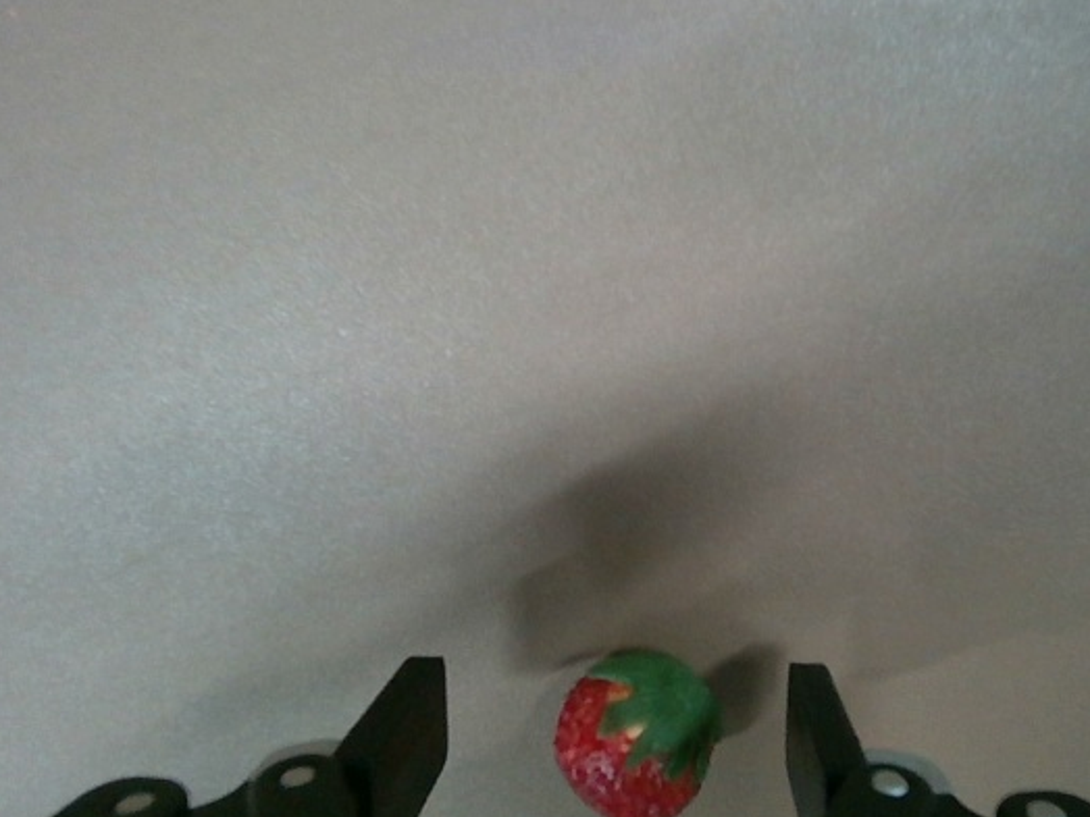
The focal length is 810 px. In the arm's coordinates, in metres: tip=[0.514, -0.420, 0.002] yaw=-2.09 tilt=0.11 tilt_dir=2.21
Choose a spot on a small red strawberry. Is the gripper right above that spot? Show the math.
Small red strawberry: pixel (639, 724)
Going straight down, the gripper lands at: (615, 725)
Offset right in the picture ~ 0.007 m
Offset up in the picture ~ 0.010 m
Picture right, in the arm's axes = (cos(yaw), sin(yaw)) = (cos(-2.09), sin(-2.09)) = (-0.496, -0.868)
Picture up, in the arm's axes = (-sin(yaw), cos(yaw)) = (0.868, -0.496)
Move = offset right * picture right + offset up * picture up = 0.007 * (-0.496, -0.868) + 0.010 * (0.868, -0.496) = (0.005, -0.011) m
Goal = tip + move = (0.514, -0.420) + (0.005, -0.011) = (0.519, -0.431) m
Length of the move = sqrt(0.005**2 + (-0.011)**2) = 0.012 m
Lined up (within 0.02 m)? 0.012 < 0.02, so yes
